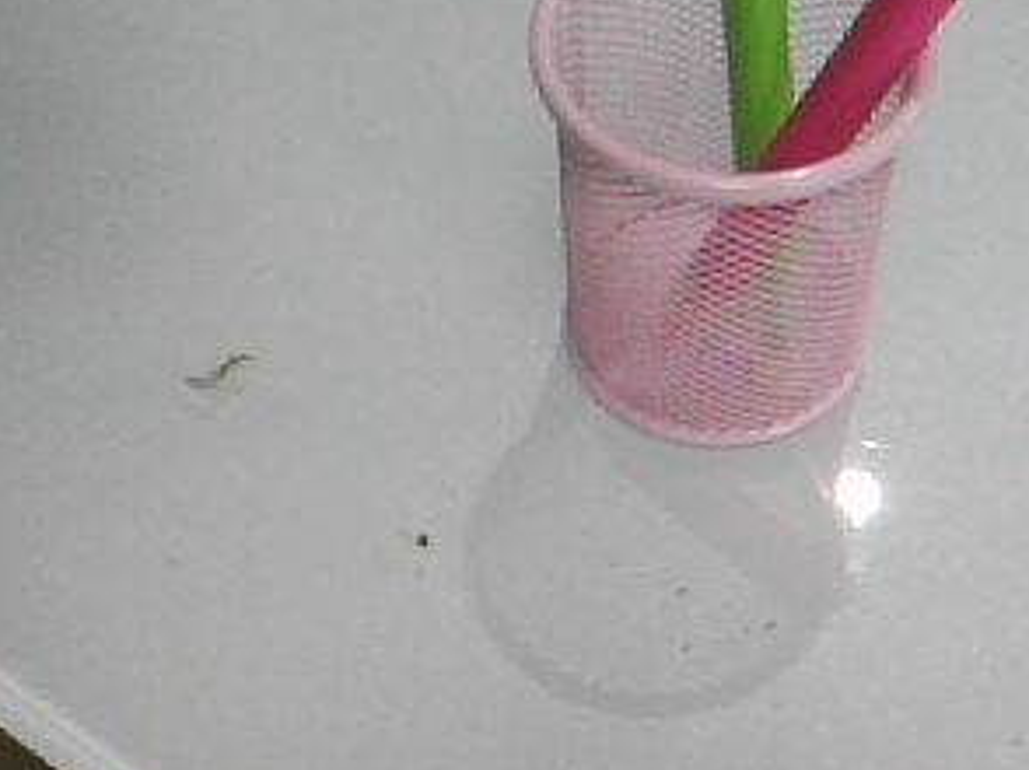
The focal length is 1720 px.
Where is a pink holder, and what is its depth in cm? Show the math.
Location: (715, 278)
Opposite edges: (561, 141), (880, 220)
Apparent size = sqrt((880 - 561)**2 + (220 - 141)**2) = 329 px
Actual size ~ 7.5 cm
Distance from the camera = focal length * actual size / apparent size = 1720 * 7.5 / 329 = 39.2 cm
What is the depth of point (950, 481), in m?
0.441
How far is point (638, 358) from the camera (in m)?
0.421
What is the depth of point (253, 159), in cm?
48.7
